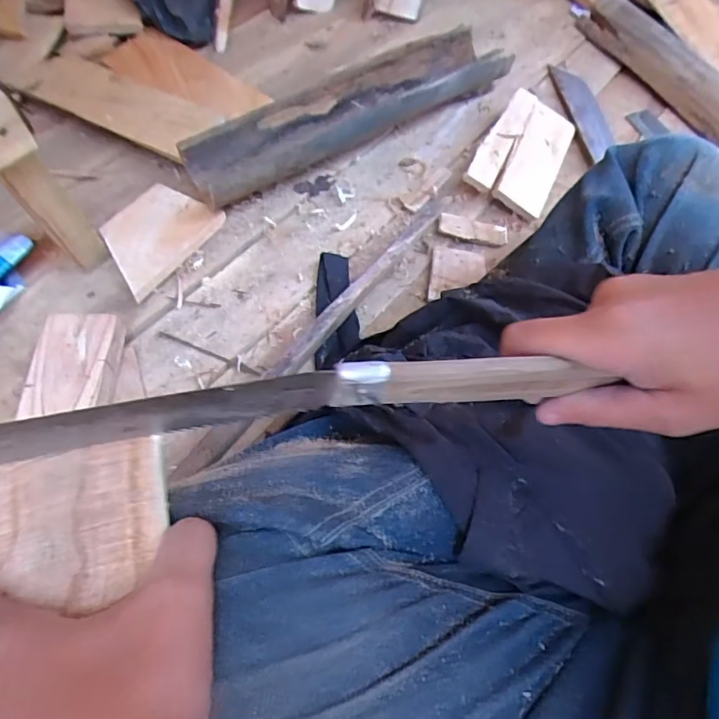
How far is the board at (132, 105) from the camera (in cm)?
66.7
